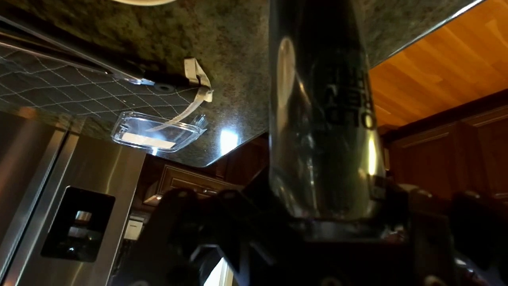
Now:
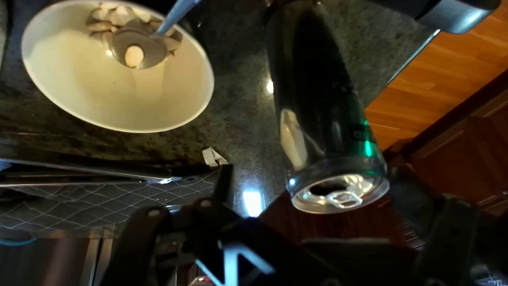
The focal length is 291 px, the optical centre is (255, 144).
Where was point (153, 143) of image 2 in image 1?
[130, 32]
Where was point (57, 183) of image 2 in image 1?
[6, 44]
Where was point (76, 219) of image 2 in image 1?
[30, 96]
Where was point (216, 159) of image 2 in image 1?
[198, 75]
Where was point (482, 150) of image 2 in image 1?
[458, 156]
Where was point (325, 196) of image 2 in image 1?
moved
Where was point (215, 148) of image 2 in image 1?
[200, 62]
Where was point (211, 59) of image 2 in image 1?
out of view
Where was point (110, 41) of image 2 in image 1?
out of view
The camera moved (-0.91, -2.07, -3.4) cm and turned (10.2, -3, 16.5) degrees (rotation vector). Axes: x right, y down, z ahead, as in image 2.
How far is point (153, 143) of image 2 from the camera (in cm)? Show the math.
In image 1: (130, 32)
Lens distortion: small
Without the rotation = (130, 32) rotated by (-10.2, 3, -16.5) degrees = (134, 124)
Shift in x = 134 - 153 = -19 px
Pixels from centre = 134 - 255 = -121 px
Depth = (focal length · move right - pixels from centre · move ahead) / shift = (291 · (-0.91) - (-121) · (-3.4)) / (-19) = (-264.81 - 411.4) / (-19) = -676.21 / (-19) = 35.6 cm
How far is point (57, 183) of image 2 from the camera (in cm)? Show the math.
In image 1: (6, 44)
Lens distortion: small
Without the rotation = (6, 44) rotated by (-10.2, 3, -16.5) degrees = (27, 168)
Shift in x = 27 - 57 = -30 px
Pixels from centre = 27 - 255 = -228 px
Depth = (focal length · move right - pixels from centre · move ahead) / shift = (291 · (-0.91) - (-228) · (-3.4)) / (-30) = (-264.81 - 775.2) / (-30) = -1040.01 / (-30) = 34.7 cm
